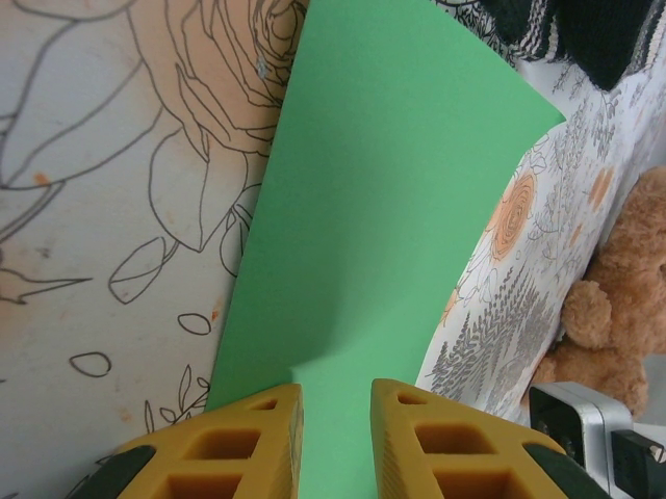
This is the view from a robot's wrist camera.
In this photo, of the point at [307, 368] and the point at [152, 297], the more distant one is the point at [307, 368].
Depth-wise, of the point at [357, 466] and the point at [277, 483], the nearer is the point at [277, 483].
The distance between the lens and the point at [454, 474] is 58 mm.
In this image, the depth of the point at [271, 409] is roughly 81 mm.
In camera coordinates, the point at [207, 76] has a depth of 53 mm.
